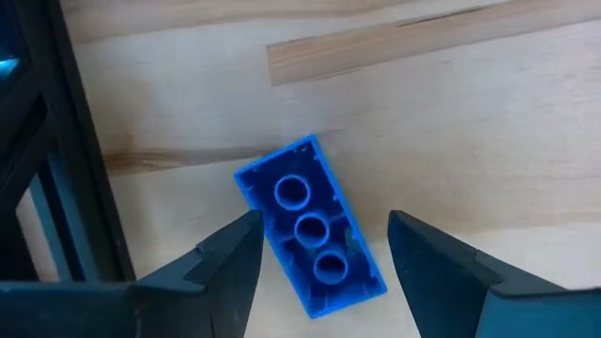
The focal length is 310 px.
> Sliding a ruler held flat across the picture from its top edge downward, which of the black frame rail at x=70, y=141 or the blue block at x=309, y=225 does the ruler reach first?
the black frame rail
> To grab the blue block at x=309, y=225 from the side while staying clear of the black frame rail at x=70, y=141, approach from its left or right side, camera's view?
right
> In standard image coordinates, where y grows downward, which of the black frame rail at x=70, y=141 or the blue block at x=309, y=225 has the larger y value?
the blue block
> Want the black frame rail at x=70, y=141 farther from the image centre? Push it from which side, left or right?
right
